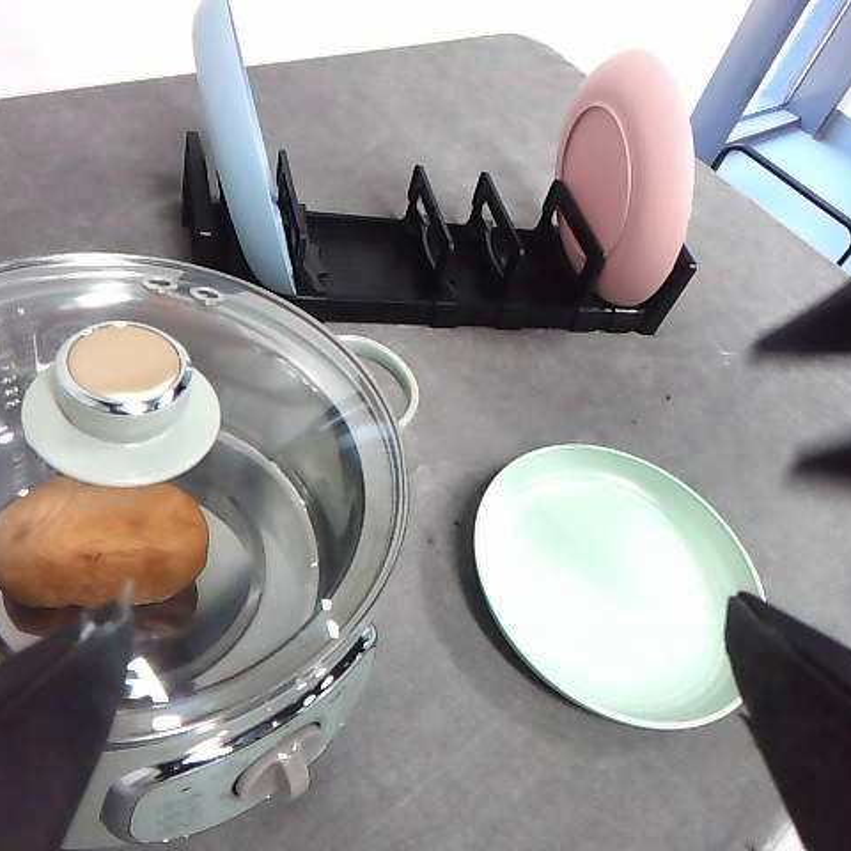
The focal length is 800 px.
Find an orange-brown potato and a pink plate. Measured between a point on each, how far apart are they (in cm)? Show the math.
Orange-brown potato: at (96, 541), depth ≈ 35.3 cm
Pink plate: at (630, 169), depth ≈ 60.7 cm
Offset across the image ≈ 38.0 cm
Depth offset = 60.7 - 35.3 = 25.4 cm
Distance = √(offset across the image² + depth offset²) = √(38.0² + 25.4²) = 45.7 cm
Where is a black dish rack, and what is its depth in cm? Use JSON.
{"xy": [437, 266], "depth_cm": 65.5}
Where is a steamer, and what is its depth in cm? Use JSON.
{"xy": [233, 736], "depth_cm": 29.4}
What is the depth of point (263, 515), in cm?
46.0
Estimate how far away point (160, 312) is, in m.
0.404
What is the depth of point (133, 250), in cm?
62.2
